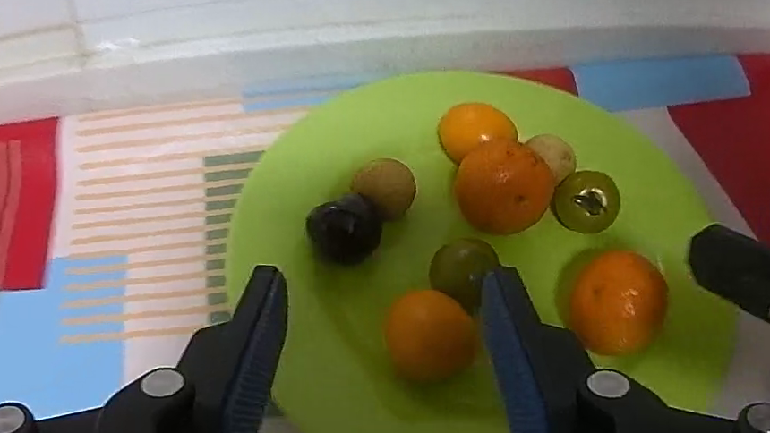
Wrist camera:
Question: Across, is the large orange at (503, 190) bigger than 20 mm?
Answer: Yes.

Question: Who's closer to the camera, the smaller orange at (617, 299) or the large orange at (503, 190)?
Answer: Between the large orange at (503, 190) and the smaller orange at (617, 299), the nearer to the camera turns out to be the smaller orange.

